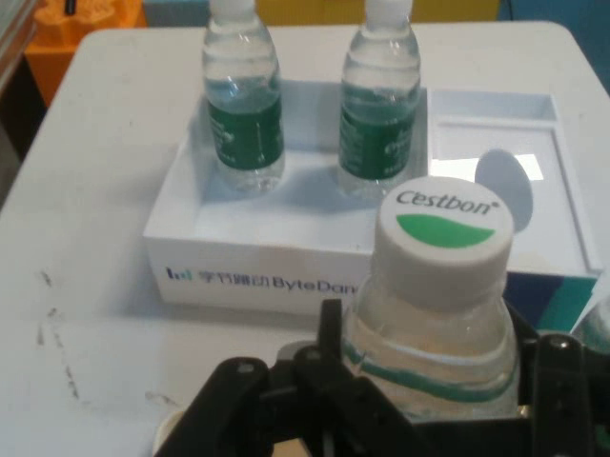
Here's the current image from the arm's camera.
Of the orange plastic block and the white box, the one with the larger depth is the orange plastic block.
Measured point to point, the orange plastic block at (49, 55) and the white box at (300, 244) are 59.6 cm apart.
